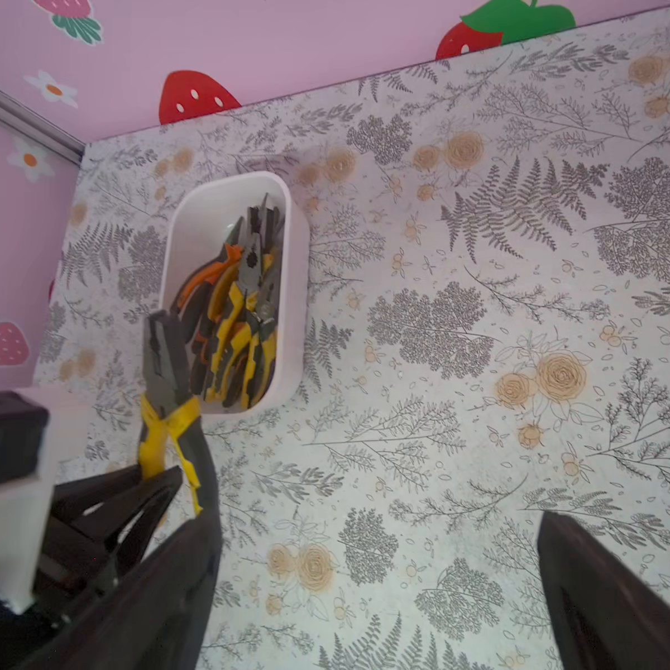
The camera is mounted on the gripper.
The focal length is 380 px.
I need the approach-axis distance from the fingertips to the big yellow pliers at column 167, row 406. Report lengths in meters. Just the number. 0.119
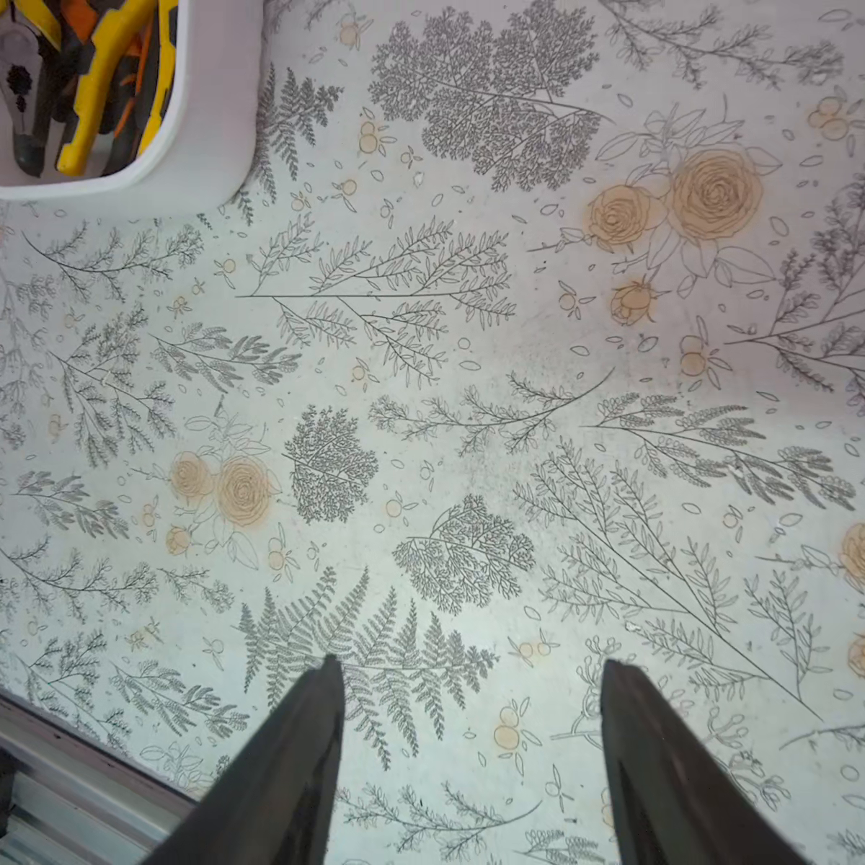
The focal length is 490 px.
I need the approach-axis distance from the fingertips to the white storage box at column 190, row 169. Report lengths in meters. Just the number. 0.225
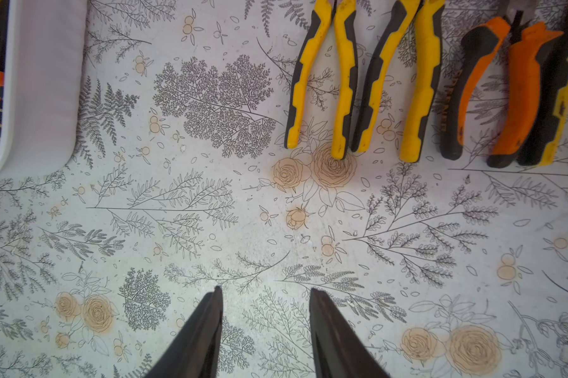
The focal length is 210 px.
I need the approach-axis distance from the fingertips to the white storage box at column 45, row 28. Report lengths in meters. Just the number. 0.157
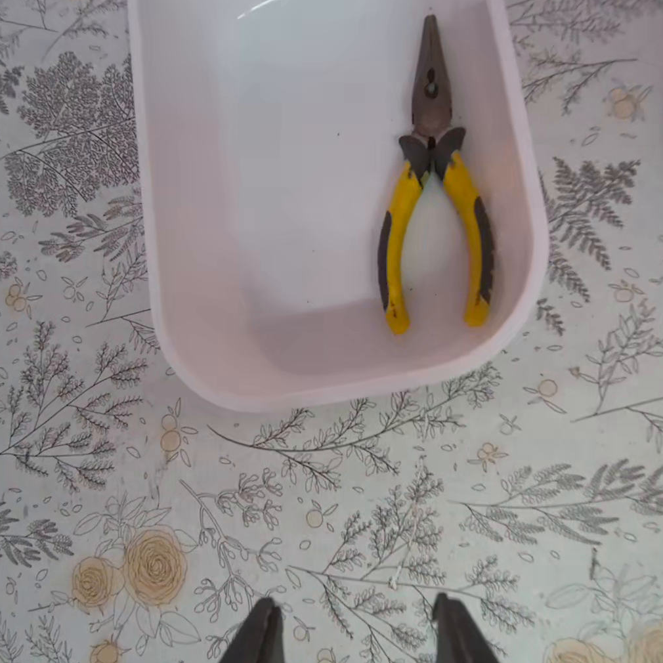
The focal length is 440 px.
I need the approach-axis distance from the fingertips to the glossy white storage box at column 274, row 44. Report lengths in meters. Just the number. 0.245
